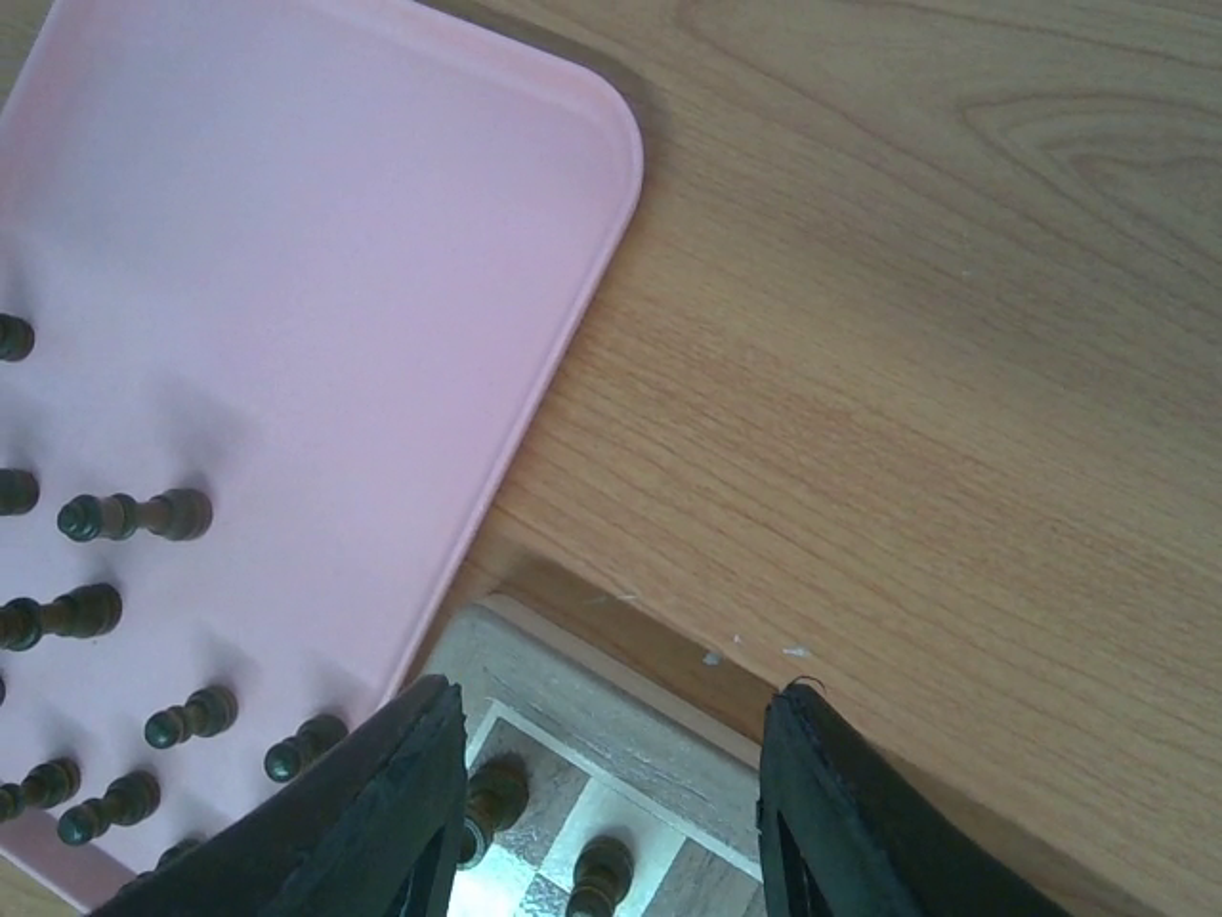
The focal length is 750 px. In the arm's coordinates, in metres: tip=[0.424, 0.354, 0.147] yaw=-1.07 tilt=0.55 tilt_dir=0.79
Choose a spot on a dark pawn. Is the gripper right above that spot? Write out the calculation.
Dark pawn: at (176, 514)
Going straight down, the gripper lands at: (698, 605)
Gap right in the picture ≈ -0.164 m
Gap up in the picture ≈ 0.025 m
Picture right, in the arm's axes = (cos(yaw), sin(yaw)) = (cos(-1.07), sin(-1.07)) = (0.480, -0.877)
Picture up, in the arm's axes = (-sin(yaw), cos(yaw)) = (0.877, 0.480)
Move = gap right × picture right + gap up × picture up = -0.164 × (0.480, -0.877) + 0.025 × (0.877, 0.480) = (-0.057, 0.156) m
Target = tip + move = (0.424, 0.354) + (-0.057, 0.156) = (0.367, 0.510) m
Distance to move = √((-0.057)² + 0.156²) = 0.166 m
Lined up (within 0.02 m)? 0.166 ≥ 0.02, so no
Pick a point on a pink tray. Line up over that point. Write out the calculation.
Pink tray: at (312, 234)
Going straight down, the gripper lands at: (698, 605)
Gap right in the picture ≈ -0.128 m
Gap up in the picture ≈ 0.119 m
Picture right, in the arm's axes = (cos(yaw), sin(yaw)) = (cos(-1.07), sin(-1.07)) = (0.480, -0.877)
Picture up, in the arm's axes = (-sin(yaw), cos(yaw)) = (0.877, 0.480)
Move = gap right × picture right + gap up × picture up = -0.128 × (0.480, -0.877) + 0.119 × (0.877, 0.480) = (0.043, 0.169) m
Target = tip + move = (0.424, 0.354) + (0.043, 0.169) = (0.467, 0.523) m
Distance to move = √(0.043² + 0.169²) = 0.174 m
Already lined up (within 0.02 m)? 0.174 ≥ 0.02, so no
